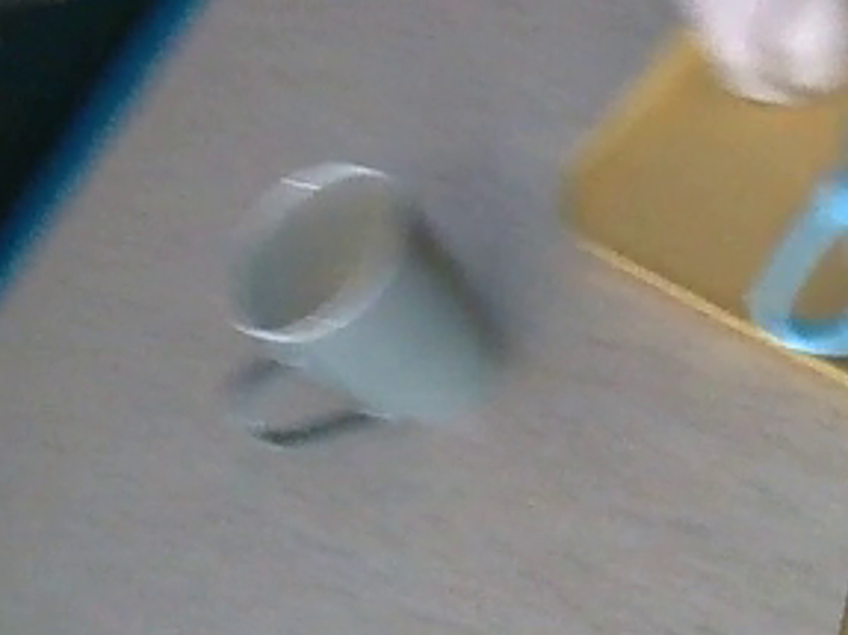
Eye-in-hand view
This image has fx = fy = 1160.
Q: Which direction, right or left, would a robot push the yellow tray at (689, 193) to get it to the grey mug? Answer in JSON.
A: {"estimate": "left"}
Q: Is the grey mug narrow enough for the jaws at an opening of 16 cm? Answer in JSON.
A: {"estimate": true}
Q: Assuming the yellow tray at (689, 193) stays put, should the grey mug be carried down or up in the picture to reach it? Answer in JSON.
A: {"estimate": "up"}
